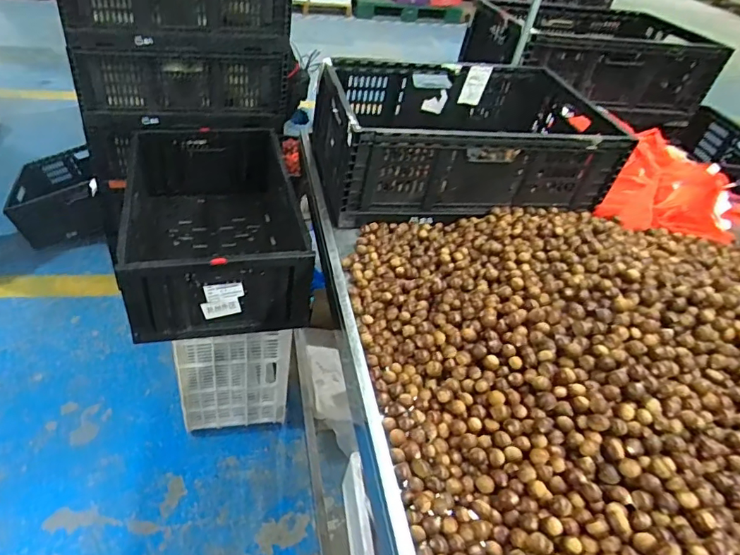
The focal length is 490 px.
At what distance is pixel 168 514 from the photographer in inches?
52.65

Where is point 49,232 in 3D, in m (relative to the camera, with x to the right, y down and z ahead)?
(-1.378, -0.197, 1.945)

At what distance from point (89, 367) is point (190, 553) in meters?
0.748

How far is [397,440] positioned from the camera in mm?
691

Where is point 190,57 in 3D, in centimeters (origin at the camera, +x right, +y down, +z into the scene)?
(-48.4, -59.1, 128.0)

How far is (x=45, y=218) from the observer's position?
1915 millimetres

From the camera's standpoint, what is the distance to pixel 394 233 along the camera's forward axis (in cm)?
104.8

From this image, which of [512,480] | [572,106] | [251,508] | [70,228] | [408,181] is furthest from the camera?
[70,228]

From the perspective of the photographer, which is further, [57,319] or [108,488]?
[57,319]

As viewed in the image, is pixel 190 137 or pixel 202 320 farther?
pixel 190 137

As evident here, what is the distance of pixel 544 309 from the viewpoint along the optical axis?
831 mm

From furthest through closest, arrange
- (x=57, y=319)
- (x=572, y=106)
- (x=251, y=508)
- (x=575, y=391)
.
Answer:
(x=57, y=319)
(x=251, y=508)
(x=572, y=106)
(x=575, y=391)

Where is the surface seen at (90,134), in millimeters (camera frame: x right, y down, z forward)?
(-794, -408, 1307)

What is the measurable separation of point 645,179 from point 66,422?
172.3 centimetres

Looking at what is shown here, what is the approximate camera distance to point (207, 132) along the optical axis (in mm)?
1334

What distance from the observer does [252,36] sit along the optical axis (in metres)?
1.262

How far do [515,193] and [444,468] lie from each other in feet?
2.117

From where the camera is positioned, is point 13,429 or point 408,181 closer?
point 408,181

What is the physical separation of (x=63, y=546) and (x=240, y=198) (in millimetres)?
1073

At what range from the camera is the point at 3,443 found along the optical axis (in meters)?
1.354

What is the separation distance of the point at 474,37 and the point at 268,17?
607mm

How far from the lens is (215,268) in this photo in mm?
979

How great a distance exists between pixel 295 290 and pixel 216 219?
0.482m
